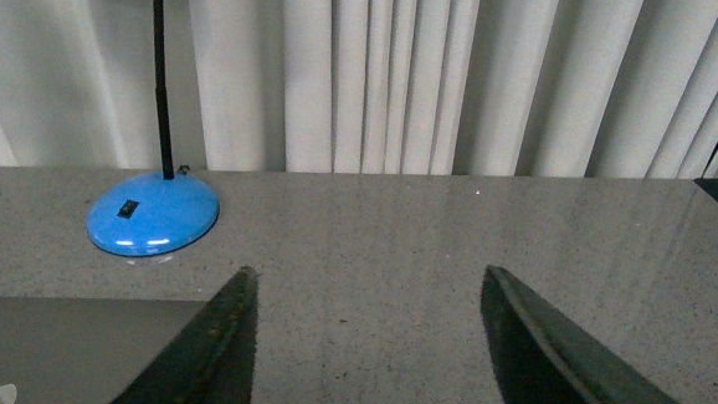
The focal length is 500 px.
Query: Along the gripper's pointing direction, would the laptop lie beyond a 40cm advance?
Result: No
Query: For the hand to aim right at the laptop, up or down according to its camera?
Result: In the camera picture, the vertical way to aim at the laptop is down.
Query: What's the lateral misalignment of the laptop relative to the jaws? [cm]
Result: I need to move sideways to line up with the laptop, and the move is 23.6cm left.
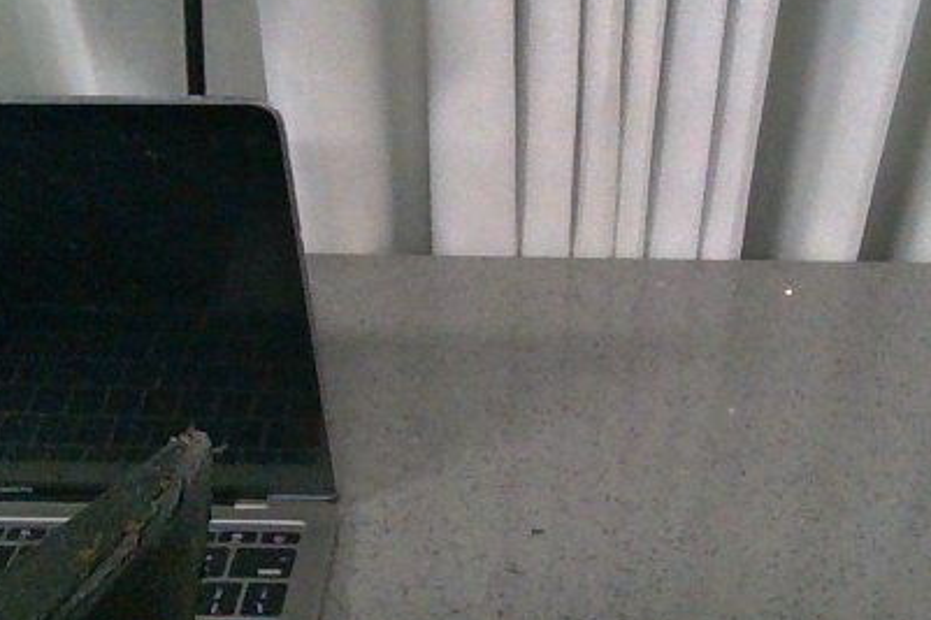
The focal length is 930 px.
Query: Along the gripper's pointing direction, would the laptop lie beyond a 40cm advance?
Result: No
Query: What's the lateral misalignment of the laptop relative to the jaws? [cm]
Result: I need to move sideways to line up with the laptop, and the move is 16.7cm left.
